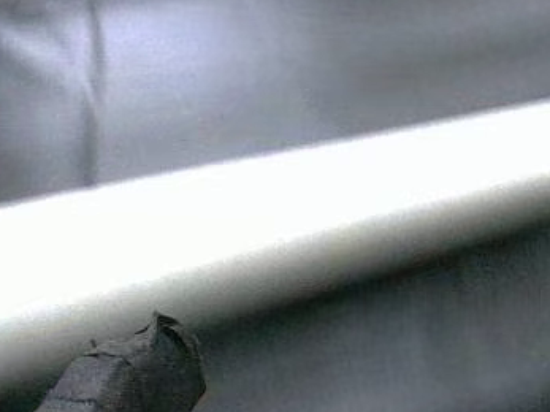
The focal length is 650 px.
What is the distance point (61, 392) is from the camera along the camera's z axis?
0.251ft

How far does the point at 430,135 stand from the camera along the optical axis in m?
0.207

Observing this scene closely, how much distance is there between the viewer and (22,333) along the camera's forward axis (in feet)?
0.549

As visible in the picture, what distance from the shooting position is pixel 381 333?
184 mm

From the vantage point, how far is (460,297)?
0.628ft

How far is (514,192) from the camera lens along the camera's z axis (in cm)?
20.5

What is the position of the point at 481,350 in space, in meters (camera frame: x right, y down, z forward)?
(0.058, 0.041, 0.173)

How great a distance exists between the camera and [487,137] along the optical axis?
0.208 metres

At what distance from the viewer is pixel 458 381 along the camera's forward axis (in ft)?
0.547

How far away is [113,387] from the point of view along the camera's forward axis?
0.077 meters

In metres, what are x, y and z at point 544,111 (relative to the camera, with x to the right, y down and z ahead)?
(0.095, -0.033, 0.220)
